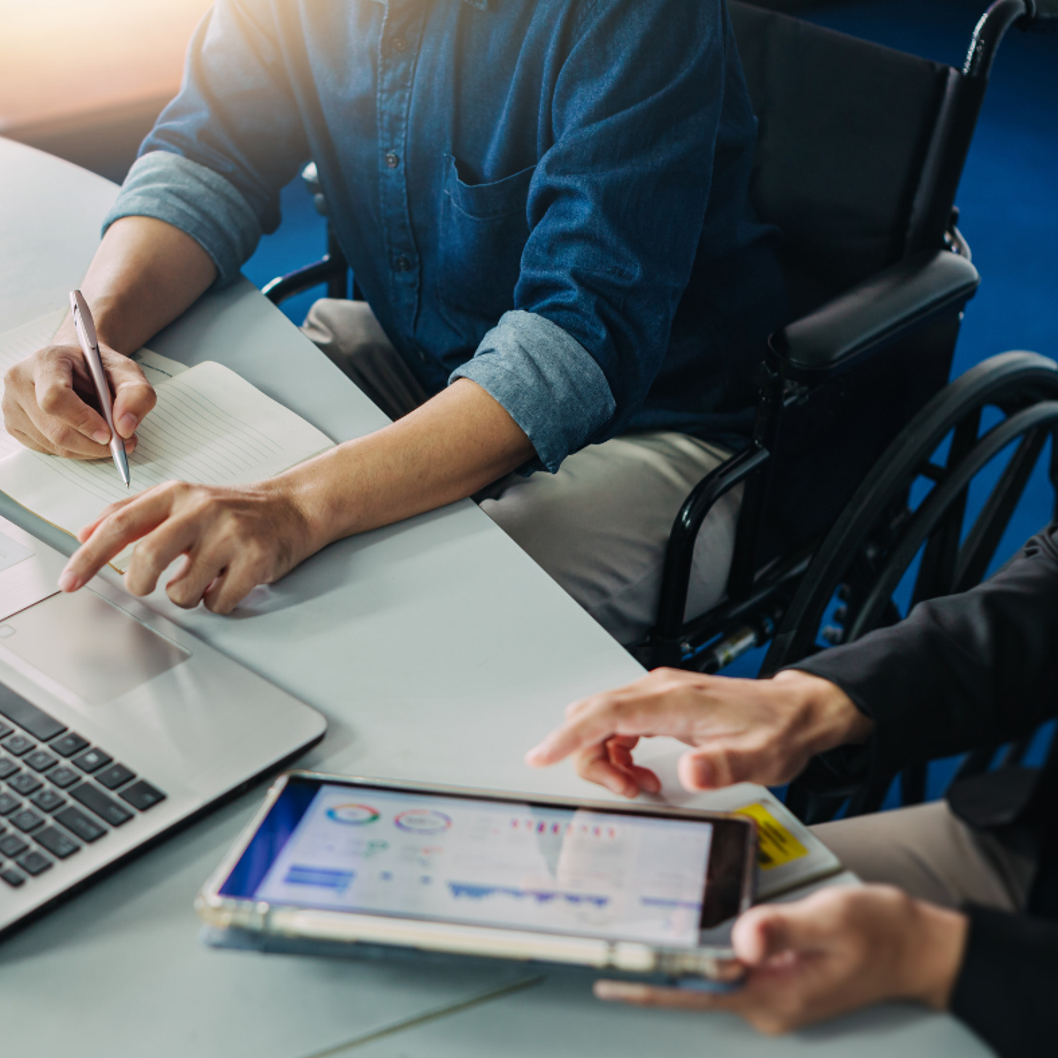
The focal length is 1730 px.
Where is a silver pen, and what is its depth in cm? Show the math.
Pixel: (97, 376)
Edge pixels: (75, 290), (126, 484)
Size in the image = √((126 − 75)² + (484 − 290)²) = 201 px
Real size ≈ 12.8 cm
Distance from the camera = focal length × real size / size in the image = 1730 × 12.8 / 201 = 110.2 cm
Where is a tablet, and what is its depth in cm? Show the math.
Pixel: (486, 878)
Edge pixels: (224, 858), (752, 893)
Size in the image = √((752 − 224)² + (893 − 858)²) = 529 px
Real size ≈ 24.4 cm
Distance from the camera = focal length × real size / size in the image = 1730 × 24.4 / 529 = 79.8 cm
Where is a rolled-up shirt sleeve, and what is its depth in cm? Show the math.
Pixel: (543, 384)
Edge pixels: (494, 328), (587, 435)
Size in the image = √((587 − 494)² + (435 − 328)²) = 142 px
Real size ≈ 9.4 cm
Distance from the camera = focal length × real size / size in the image = 1730 × 9.4 / 142 = 114.5 cm
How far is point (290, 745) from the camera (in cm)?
89.8
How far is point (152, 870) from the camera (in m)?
0.853
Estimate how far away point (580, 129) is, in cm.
116.0
